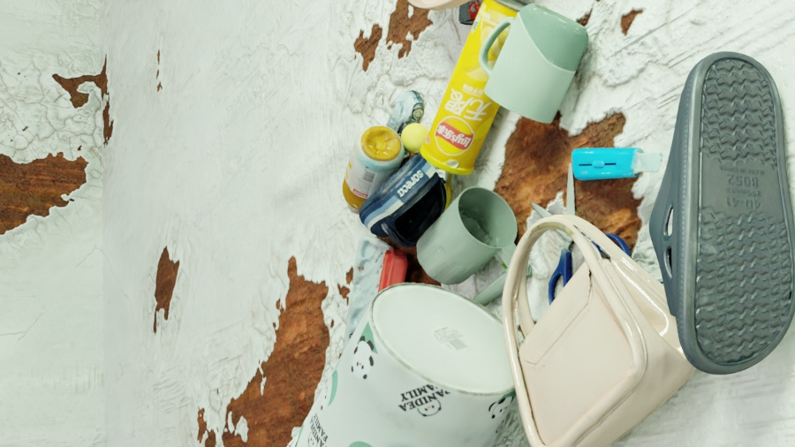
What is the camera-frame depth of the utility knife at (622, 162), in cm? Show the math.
Opposite edges: (571, 163), (660, 163)
Actual size across the view ≈ 8.6 cm
Apparent size = 660 − 571 = 89 px
Focal length ≈ 810 px
Distance from the camera = focal length × actual size / apparent size = 810 × 8.6 / 89 = 78.3 cm
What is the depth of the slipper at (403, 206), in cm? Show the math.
Opposite edges: (436, 167), (379, 238)
Actual size across the view ≈ 11.6 cm
Apparent size = √((436 − 379)² + (238 − 167)²) = 91 px
Distance from the camera = focal length × actual size / apparent size = 810 × 11.6 / 91 = 103.3 cm
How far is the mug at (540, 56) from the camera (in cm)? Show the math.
Opposite edges: (552, 10), (506, 109)
Actual size across the view ≈ 11.9 cm
Apparent size = √((552 − 506)² + (109 − 10)²) = 109 px
Distance from the camera = focal length × actual size / apparent size = 810 × 11.9 / 109 = 88.4 cm
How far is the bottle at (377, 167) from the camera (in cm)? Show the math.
Opposite edges: (398, 134), (342, 193)
Actual size across the view ≈ 11.4 cm
Apparent size = √((398 − 342)² + (193 − 134)²) = 81 px
Distance from the camera = focal length × actual size / apparent size = 810 × 11.4 / 81 = 114.0 cm
